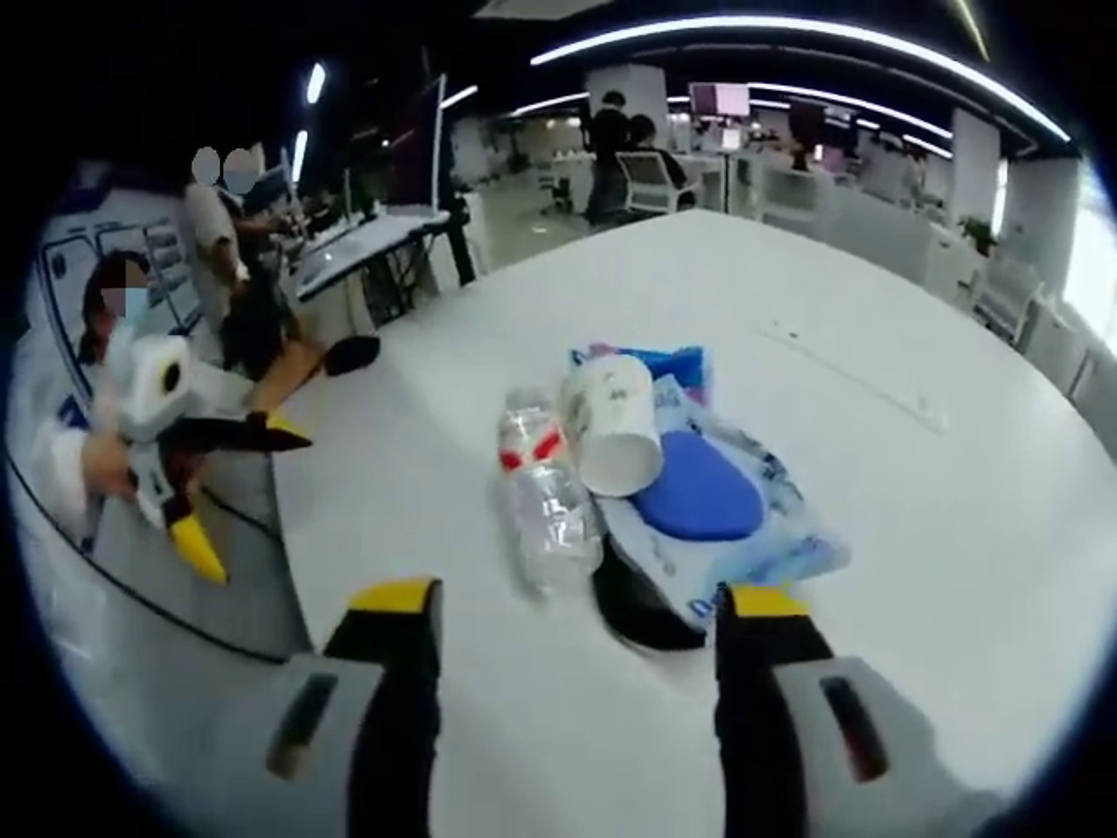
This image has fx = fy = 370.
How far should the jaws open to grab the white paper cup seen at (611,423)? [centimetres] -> 6.0
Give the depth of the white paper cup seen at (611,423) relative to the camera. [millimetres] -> 213
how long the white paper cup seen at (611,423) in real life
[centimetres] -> 10.0
